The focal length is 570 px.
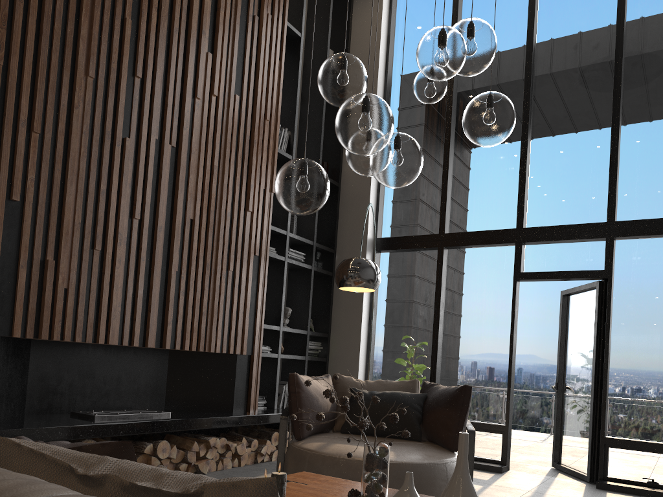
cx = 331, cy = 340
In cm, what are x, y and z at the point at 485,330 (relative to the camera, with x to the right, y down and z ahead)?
(166, -11, 611)

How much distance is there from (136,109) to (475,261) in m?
3.74

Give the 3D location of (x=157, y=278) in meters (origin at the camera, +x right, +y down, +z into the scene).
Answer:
(-1.35, -0.48, 4.39)

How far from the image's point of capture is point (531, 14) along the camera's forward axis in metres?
5.98

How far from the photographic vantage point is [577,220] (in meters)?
5.69

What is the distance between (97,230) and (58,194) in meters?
0.34

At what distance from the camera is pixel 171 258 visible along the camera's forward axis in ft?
14.8

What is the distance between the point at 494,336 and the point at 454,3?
3.85 m

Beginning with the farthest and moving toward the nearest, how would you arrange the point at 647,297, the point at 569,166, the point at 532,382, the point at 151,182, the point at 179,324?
the point at 532,382 → the point at 569,166 → the point at 647,297 → the point at 179,324 → the point at 151,182

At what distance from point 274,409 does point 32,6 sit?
3.92m

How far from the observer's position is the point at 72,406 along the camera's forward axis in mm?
4351

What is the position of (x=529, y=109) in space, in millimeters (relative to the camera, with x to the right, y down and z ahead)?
(2077, -2419, 5931)

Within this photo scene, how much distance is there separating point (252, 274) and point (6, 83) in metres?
2.45

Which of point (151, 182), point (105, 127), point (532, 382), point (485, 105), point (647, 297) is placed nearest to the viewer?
point (485, 105)

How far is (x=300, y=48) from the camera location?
242 inches

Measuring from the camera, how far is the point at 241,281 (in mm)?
5234

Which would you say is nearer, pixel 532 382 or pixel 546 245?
pixel 546 245

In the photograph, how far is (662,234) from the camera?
5.19 meters

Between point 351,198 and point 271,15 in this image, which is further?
point 351,198

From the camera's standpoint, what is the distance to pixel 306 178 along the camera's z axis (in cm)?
232

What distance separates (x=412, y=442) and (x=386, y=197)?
3553mm

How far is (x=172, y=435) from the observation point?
4712mm

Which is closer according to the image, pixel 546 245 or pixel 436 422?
pixel 436 422
